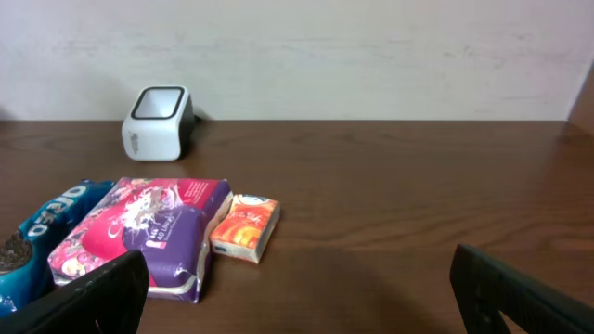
Question: Fingertips to the blue Oreo pack: how far? Roughly is fine. Tell me briefly.
Answer: Close to 28 cm.

Question: Gripper aimed at the packet at [239, 236], within 5 cm? Answer yes or no.
Answer: no

Question: What's the approach-axis offset to the packet at [239, 236] from the fingertips? Roughly is fine. Tell me briefly.
Answer: Roughly 16 cm.

